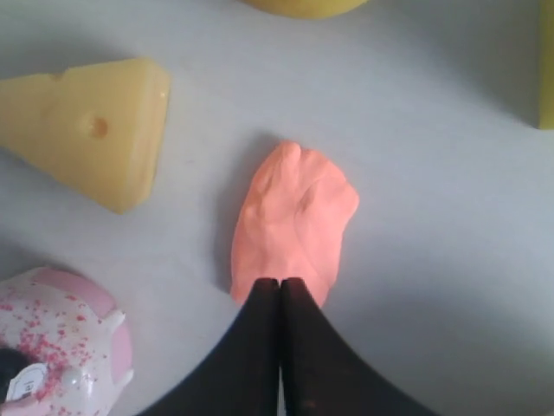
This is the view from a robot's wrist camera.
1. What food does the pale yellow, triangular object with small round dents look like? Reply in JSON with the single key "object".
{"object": "cheese wedge"}
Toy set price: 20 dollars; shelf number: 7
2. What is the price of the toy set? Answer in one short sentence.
The toy set costs 20 dollars.
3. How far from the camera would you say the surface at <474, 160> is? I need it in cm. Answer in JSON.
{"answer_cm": 17.5}
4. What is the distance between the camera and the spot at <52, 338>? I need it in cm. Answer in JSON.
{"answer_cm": 15.0}
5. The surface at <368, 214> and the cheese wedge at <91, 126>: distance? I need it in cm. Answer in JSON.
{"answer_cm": 11.3}
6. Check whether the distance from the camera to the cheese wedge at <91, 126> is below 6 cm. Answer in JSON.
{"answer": false}
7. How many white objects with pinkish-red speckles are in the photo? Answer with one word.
One
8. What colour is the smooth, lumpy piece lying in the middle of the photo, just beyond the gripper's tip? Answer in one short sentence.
It is a coral pink colour.
